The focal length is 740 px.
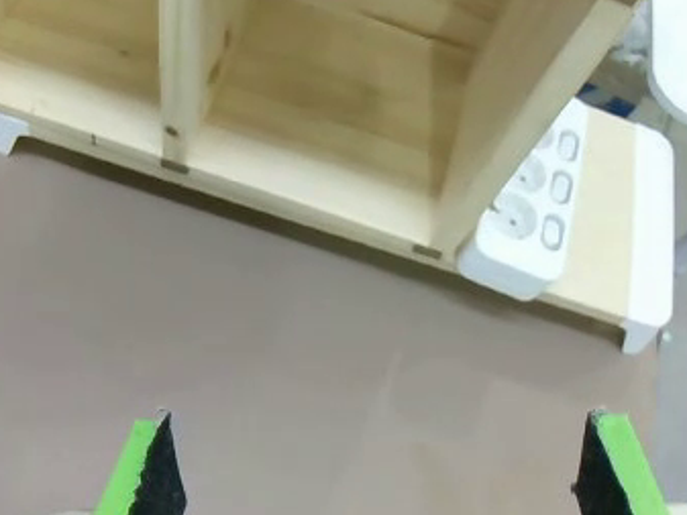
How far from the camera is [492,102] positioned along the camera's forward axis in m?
0.459

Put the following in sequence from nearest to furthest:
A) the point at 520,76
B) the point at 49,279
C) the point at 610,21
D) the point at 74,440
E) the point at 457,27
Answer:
1. the point at 610,21
2. the point at 520,76
3. the point at 74,440
4. the point at 49,279
5. the point at 457,27

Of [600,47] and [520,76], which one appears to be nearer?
[600,47]

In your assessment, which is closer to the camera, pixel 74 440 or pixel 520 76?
pixel 520 76

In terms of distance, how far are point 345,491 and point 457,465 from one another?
0.086 metres

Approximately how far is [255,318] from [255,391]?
0.056 meters

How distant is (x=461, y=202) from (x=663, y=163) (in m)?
0.272

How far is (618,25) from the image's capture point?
0.979 ft

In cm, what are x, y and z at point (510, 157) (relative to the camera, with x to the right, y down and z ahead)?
(9.4, -5.6, 40.6)

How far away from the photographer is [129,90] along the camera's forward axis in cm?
52.0

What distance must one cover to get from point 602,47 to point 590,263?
0.280 m

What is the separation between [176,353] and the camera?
51.9 centimetres

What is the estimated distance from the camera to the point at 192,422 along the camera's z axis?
1.640 ft

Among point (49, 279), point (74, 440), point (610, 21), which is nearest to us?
point (610, 21)

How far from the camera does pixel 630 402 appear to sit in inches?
22.57

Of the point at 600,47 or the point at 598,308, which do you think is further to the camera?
the point at 598,308

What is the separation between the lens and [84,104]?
508mm

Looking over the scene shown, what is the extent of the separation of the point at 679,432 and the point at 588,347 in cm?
117.4

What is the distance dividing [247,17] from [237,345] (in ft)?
0.812

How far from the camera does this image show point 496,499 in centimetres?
51.8

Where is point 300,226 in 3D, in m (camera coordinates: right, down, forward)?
(-0.034, -0.024, 0.579)

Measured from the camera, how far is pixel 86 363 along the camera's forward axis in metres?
0.501

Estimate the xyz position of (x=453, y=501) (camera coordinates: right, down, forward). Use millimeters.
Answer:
(79, 178, 512)
